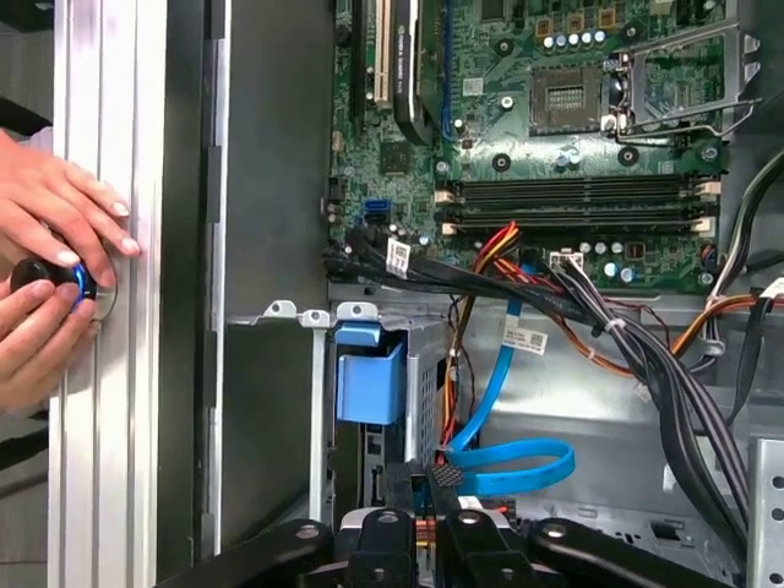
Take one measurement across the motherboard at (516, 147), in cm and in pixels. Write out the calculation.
True size ≈ 24.4 cm
Endpoints: (331, 147), (725, 147)
Apparent size = 725 − 331 = 394 px
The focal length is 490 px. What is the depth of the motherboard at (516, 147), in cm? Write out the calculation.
Depth = focal length × true size / apparent size = 490 × 24.4 / 394 = 30.3 cm
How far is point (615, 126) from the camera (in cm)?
29.2
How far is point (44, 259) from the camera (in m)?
0.385
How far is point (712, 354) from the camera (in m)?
0.252
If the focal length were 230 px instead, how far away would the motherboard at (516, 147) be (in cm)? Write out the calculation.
Depth = focal length × true size / apparent size = 230 × 24.4 / 394 = 14.2 cm
